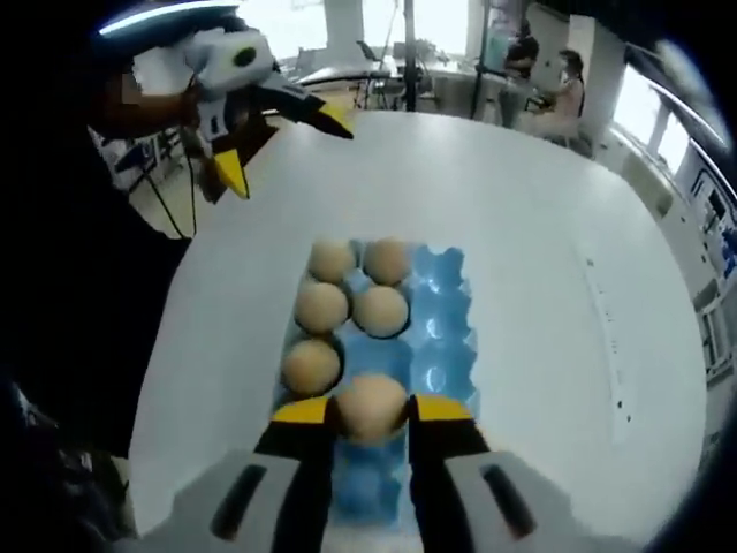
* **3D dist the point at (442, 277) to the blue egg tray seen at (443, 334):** 5.9 cm.
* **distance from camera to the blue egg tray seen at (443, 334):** 18.5 cm.
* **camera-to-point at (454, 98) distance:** 180.9 cm.
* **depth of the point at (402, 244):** 20.1 cm.
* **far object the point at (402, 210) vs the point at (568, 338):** The point at (402, 210).
